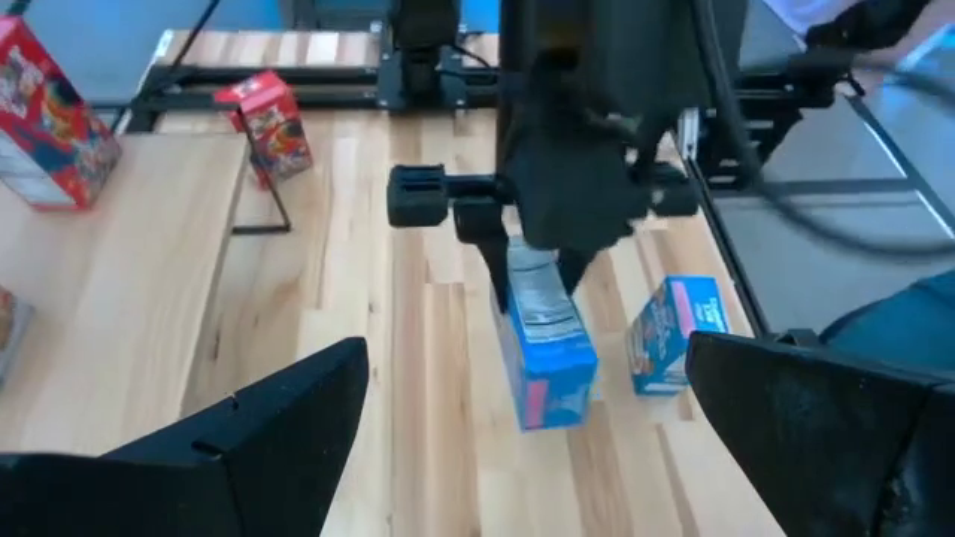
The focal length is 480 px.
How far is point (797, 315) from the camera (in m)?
1.742
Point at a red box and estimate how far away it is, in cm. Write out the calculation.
Pixel: (263, 97)
Endpoints: (246, 81), (293, 173)
Span in the image = √((293 − 246)² + (173 − 81)²) = 103 px
Actual span ≈ 12.1 cm
Depth = focal length × actual span / span in the image = 480 × 12.1 / 103 = 56.4 cm
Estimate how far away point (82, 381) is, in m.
0.314
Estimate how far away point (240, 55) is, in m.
0.729
